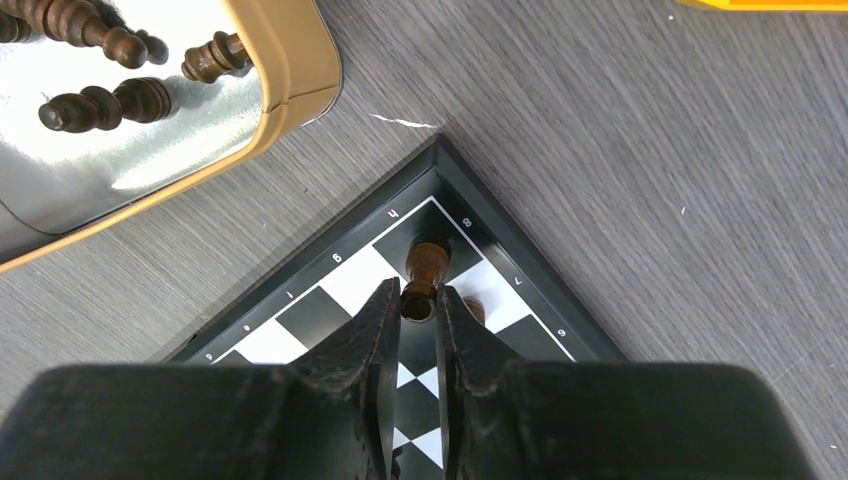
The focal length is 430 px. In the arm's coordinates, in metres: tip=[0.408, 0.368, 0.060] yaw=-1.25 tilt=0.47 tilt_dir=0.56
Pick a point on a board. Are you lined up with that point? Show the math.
Board: pixel (434, 202)
Where the gripper would land: (417, 290)
Error right in the picture ≈ 0.003 m
Error up in the picture ≈ 0.024 m
Picture right, in the arm's axes = (cos(yaw), sin(yaw)) = (cos(-1.25), sin(-1.25)) = (0.315, -0.949)
Picture up, in the arm's axes = (-sin(yaw), cos(yaw)) = (0.949, 0.315)
Move = error right × picture right + error up × picture up = 0.003 × (0.315, -0.949) + 0.024 × (0.949, 0.315) = (0.024, 0.005) m
New position = tip + move = (0.408, 0.368) + (0.024, 0.005) = (0.432, 0.373) m
Distance to move = √(0.024² + 0.005²) = 0.025 m
Lined up (within 0.02 m)? 0.025 ≥ 0.02, so no
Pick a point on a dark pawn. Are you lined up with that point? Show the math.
Dark pawn: pixel (86, 110)
Where the gripper would land: (417, 290)
Error right in the picture ≈ -0.107 m
Error up in the picture ≈ 0.059 m
Picture right, in the arm's axes = (cos(yaw), sin(yaw)) = (cos(-1.25), sin(-1.25)) = (0.315, -0.949)
Picture up, in the arm's axes = (-sin(yaw), cos(yaw)) = (0.949, 0.315)
Move = error right × picture right + error up × picture up = -0.107 × (0.315, -0.949) + 0.059 × (0.949, 0.315) = (0.022, 0.120) m
New position = tip + move = (0.408, 0.368) + (0.022, 0.120) = (0.430, 0.488) m
Distance to move = √(0.022² + 0.120²) = 0.122 m
Lined up (within 0.02 m)? 0.122 ≥ 0.02, so no
